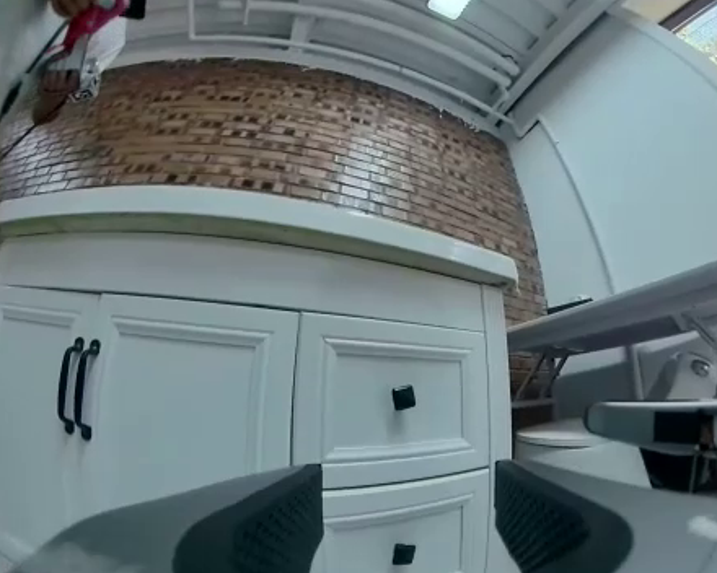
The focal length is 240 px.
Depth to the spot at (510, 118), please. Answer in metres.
Approximately 1.439 metres.
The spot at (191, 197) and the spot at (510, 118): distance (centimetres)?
Approximately 202.7 centimetres.
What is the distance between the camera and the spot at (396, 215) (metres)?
Approximately 1.014 metres.
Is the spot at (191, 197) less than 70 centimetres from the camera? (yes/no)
Yes.
